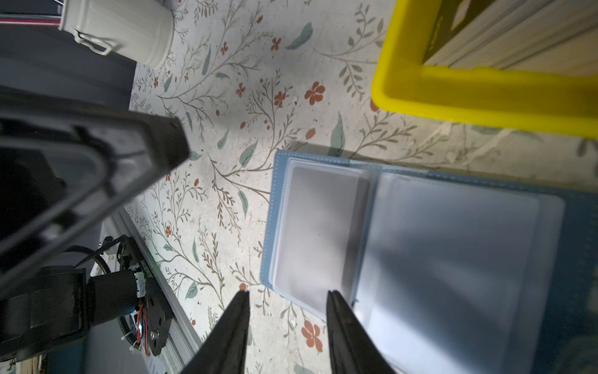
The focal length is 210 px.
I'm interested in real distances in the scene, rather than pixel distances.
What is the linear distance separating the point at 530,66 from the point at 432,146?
45mm

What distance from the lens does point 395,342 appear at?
112 millimetres

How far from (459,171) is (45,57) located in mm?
641

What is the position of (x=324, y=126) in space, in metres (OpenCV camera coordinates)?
(0.026, -0.040, 0.156)

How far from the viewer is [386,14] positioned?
13.3 centimetres

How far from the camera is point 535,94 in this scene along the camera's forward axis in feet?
0.30

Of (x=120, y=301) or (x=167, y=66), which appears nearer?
(x=120, y=301)

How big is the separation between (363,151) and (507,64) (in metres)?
0.07

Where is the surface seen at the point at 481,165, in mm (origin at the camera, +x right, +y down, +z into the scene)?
(94, -8, 102)

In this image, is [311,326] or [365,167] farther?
[311,326]

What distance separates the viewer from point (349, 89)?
0.476ft

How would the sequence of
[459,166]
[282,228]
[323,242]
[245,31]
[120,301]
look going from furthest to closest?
1. [120,301]
2. [245,31]
3. [282,228]
4. [323,242]
5. [459,166]

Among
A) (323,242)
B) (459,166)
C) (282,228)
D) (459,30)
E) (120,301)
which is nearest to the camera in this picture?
(459,30)

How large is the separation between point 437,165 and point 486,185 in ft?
0.07

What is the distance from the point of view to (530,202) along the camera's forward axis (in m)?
0.09

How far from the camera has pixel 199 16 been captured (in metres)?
0.28

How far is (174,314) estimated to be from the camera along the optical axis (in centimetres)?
28.2

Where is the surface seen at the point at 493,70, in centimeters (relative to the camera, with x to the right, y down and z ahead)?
(9.7, -5.0, 10.0)

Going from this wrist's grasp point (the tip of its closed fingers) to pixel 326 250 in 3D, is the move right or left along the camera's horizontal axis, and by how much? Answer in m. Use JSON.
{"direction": "right", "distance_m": 0.023}

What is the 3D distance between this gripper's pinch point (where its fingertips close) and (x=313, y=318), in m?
0.07

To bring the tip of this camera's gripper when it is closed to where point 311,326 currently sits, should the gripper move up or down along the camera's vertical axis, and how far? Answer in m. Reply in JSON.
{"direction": "down", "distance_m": 0.047}

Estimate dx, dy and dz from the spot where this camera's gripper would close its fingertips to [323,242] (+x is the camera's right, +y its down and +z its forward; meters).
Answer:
(0.022, -0.014, 0.043)

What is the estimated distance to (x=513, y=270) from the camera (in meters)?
0.09

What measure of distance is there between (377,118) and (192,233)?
0.24 meters

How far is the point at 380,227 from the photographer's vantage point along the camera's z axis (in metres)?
0.12

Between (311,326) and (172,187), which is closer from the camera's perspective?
(311,326)

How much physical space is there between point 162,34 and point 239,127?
0.771ft
